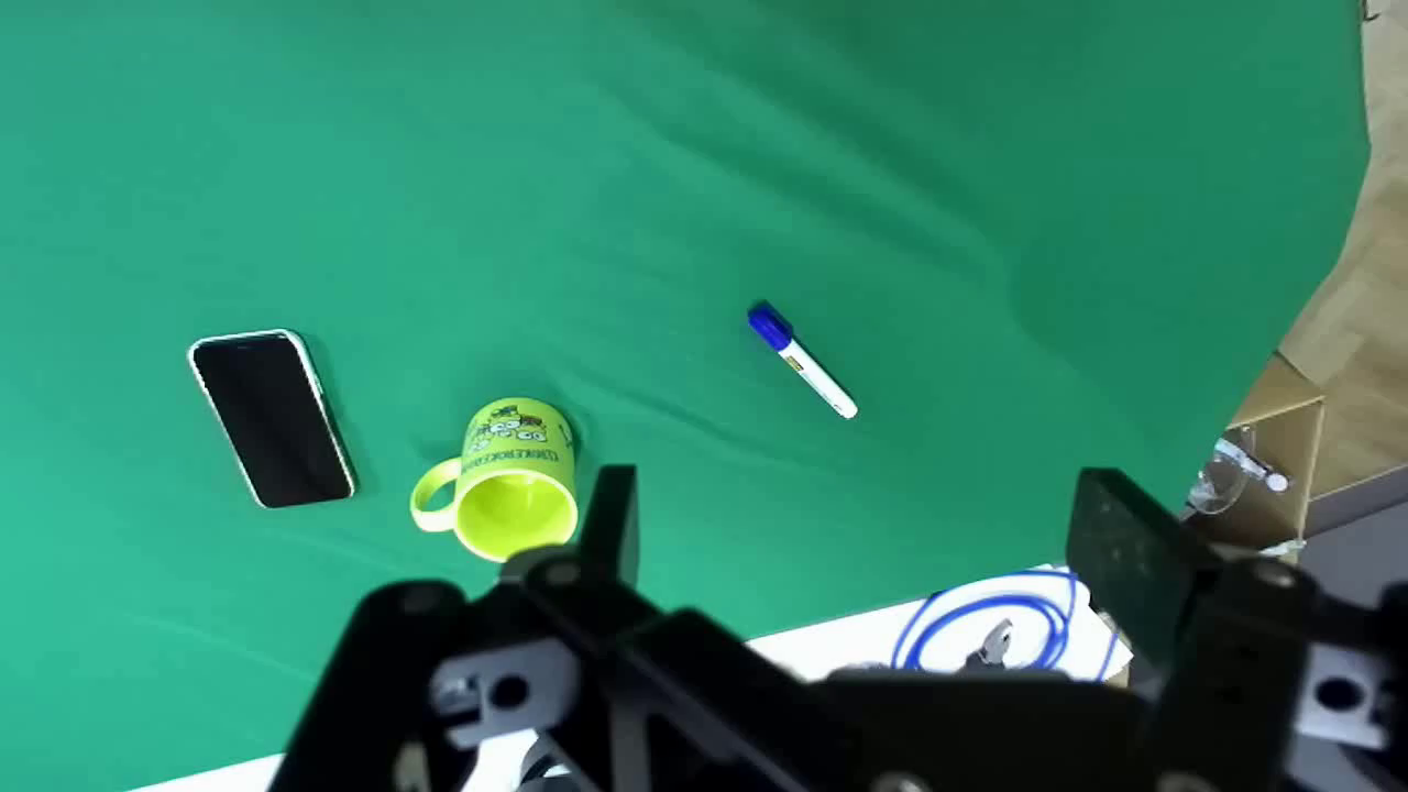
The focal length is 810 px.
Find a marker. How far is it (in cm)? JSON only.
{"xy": [802, 362], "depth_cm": 63.9}
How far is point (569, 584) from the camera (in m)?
0.11
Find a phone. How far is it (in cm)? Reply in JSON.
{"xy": [274, 417], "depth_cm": 59.5}
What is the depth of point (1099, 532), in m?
0.15
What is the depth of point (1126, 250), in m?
0.66
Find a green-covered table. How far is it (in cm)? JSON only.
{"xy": [1100, 199], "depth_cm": 62.7}
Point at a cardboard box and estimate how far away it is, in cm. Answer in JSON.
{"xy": [1286, 452], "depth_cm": 137.0}
